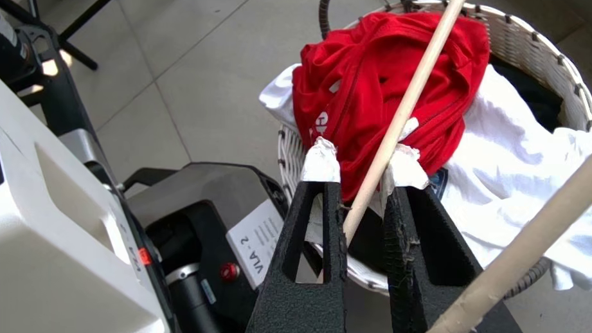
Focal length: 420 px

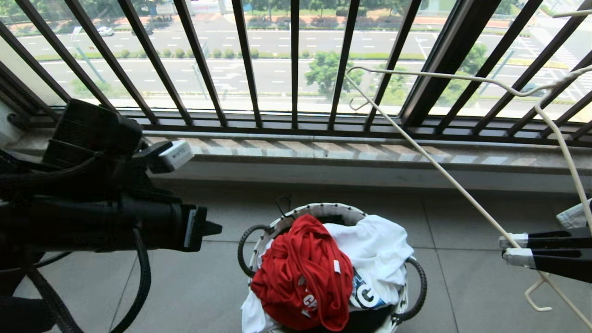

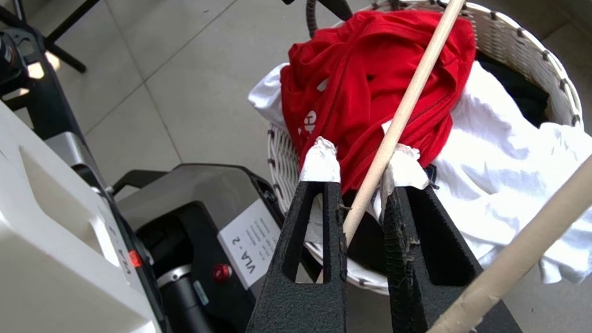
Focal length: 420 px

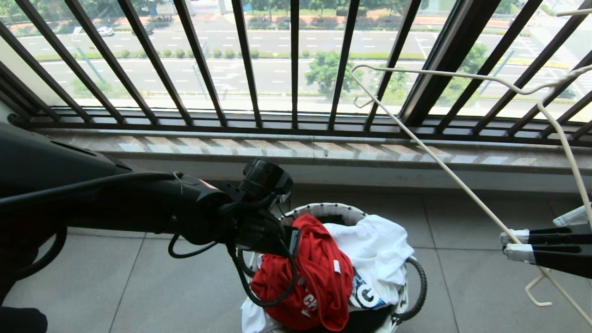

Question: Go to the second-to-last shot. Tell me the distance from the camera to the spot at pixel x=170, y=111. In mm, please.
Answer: Depth: 1196 millimeters.

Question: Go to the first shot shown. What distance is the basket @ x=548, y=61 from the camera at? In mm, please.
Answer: 451 millimeters from the camera.

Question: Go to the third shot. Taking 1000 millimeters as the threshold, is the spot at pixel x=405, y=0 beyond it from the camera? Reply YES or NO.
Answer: NO

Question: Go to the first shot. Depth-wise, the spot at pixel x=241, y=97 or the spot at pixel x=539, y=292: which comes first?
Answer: Pretty sure it's the spot at pixel x=539, y=292.

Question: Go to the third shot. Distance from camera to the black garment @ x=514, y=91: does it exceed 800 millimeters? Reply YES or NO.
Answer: NO

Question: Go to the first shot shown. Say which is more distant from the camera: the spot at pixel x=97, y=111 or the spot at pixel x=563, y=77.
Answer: I think the spot at pixel x=97, y=111.

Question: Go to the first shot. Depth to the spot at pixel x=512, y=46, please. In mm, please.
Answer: Close to 497 millimeters.

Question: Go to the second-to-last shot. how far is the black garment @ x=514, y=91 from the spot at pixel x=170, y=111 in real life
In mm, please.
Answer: Just about 932 millimeters.

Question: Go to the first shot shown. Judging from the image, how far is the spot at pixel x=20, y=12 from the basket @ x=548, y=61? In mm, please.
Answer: I get 1297 millimeters.

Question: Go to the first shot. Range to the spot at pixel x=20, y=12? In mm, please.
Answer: 1192 millimeters, roughly.

